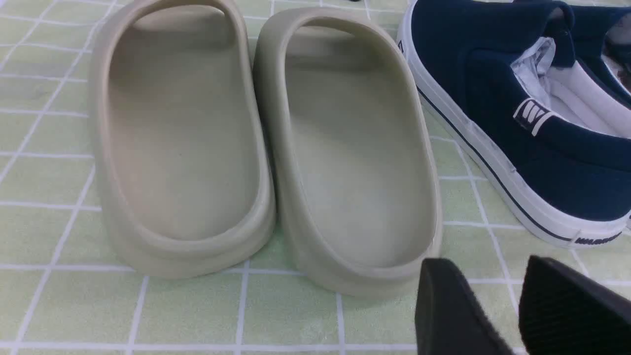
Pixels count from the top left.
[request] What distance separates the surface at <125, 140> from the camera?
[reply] about 250 mm
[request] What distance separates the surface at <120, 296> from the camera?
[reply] about 213 mm
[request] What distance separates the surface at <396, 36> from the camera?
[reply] about 421 mm
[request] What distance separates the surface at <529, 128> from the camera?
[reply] about 259 mm
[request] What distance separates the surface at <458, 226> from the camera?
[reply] about 269 mm
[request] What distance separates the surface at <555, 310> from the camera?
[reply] about 99 mm
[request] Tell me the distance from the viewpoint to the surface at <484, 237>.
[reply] about 266 mm
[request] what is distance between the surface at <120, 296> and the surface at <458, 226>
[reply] about 190 mm
